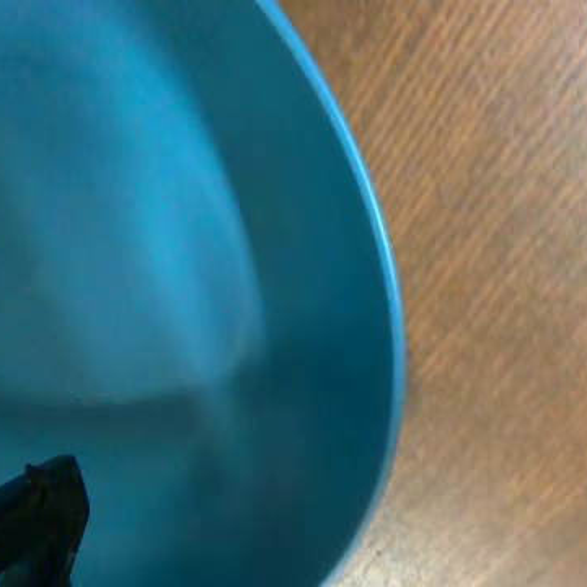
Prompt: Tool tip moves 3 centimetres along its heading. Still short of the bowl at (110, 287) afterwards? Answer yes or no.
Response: Yes

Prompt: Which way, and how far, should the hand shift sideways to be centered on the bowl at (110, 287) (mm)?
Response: 64 millimetres to the left

